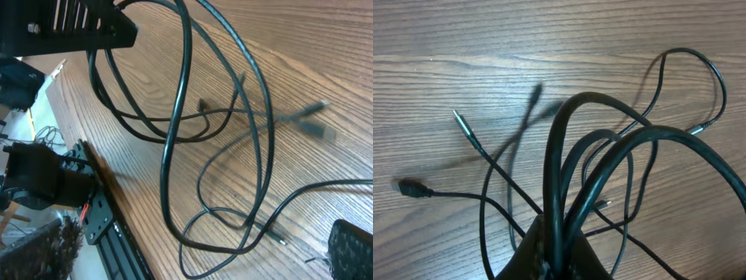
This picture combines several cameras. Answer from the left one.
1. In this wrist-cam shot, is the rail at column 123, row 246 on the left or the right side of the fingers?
left
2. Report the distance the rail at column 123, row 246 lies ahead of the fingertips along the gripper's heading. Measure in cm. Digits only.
21.2
